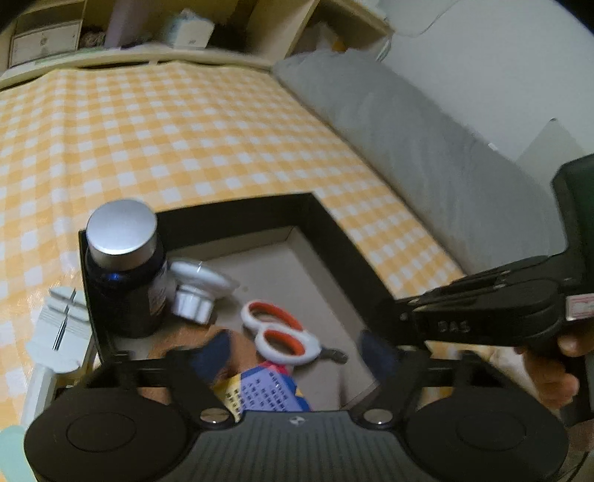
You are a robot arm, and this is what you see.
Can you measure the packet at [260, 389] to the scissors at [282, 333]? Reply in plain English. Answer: The distance from the packet at [260, 389] to the scissors at [282, 333] is 50 mm.
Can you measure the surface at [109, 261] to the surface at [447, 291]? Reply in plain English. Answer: The distance from the surface at [109, 261] to the surface at [447, 291] is 209 mm.
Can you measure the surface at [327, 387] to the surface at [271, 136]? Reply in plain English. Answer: The distance from the surface at [327, 387] to the surface at [271, 136] is 362 mm.
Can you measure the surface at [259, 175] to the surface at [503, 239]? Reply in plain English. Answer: The distance from the surface at [259, 175] to the surface at [503, 239] is 428 mm.
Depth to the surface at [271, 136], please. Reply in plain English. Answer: From the viewpoint of this photo, the surface at [271, 136] is 396 mm away.
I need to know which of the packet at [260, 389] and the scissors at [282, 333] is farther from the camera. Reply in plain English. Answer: Between the packet at [260, 389] and the scissors at [282, 333], the one lying at greater depth is the scissors.
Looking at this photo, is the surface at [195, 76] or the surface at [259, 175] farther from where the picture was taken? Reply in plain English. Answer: Between the surface at [195, 76] and the surface at [259, 175], the object deeper in the scene is the surface at [195, 76].
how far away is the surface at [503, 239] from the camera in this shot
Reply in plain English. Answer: By my estimate, the surface at [503, 239] is 394 mm from the camera.
